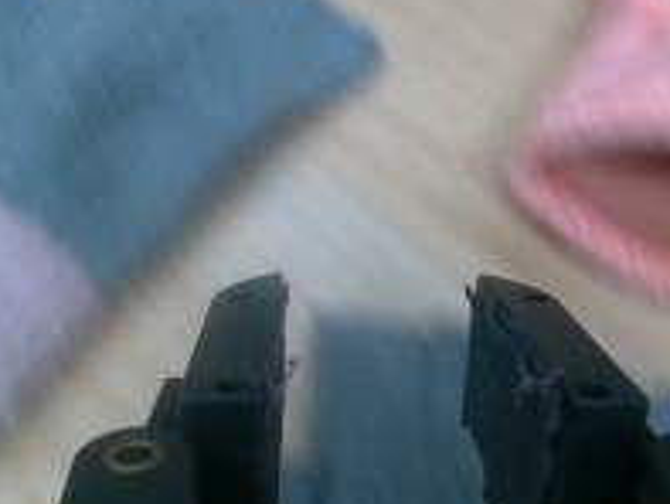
Prompt: Figure out whether the spot at (39, 171) or the spot at (209, 352) is nearer the camera.
A) the spot at (39, 171)
B) the spot at (209, 352)
Response: B)

Prompt: Compute the depth of the spot at (215, 131) in camera coordinates.
A) 9 cm
B) 34 cm
C) 18 cm
Response: C)

Prompt: Please tell me the depth of the spot at (409, 376) as seen from the camera.
A) 66 cm
B) 131 cm
C) 33 cm
D) 16 cm
Response: D)

Prompt: What's the straight distance from the spot at (215, 478) over to the spot at (641, 444)? Roughly is fine.
Response: 4 cm

